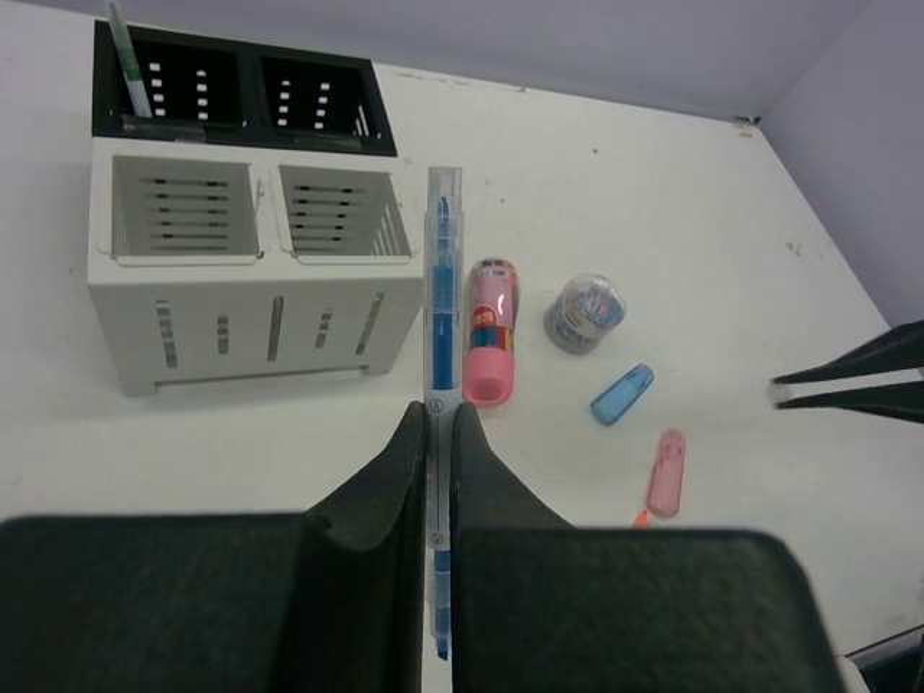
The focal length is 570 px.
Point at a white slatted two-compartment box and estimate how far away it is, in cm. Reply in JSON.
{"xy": [241, 260], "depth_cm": 31.1}
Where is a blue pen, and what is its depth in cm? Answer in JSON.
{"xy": [443, 191], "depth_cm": 12.6}
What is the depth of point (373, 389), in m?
0.446
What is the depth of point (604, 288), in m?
0.518
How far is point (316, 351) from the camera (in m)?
0.396
